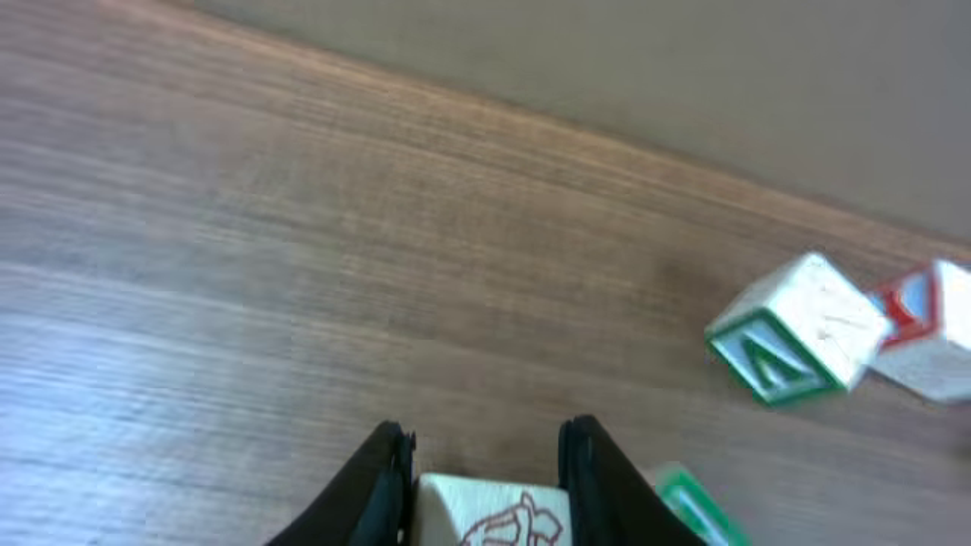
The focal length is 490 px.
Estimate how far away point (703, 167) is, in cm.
19.9
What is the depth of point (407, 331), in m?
0.140
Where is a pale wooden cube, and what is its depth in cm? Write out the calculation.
Location: (797, 334)
Edge pixels: (749, 387), (851, 286)
Apparent span = √((851 - 749)² + (387 - 286)²) = 144 px
Physical span ≈ 4.2 cm
Distance from the camera = focal length × physical span / apparent span = 490 × 4.2 / 144 = 14.3 cm
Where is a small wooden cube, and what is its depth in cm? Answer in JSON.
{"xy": [474, 513], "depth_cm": 8.7}
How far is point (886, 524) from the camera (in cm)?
14.7
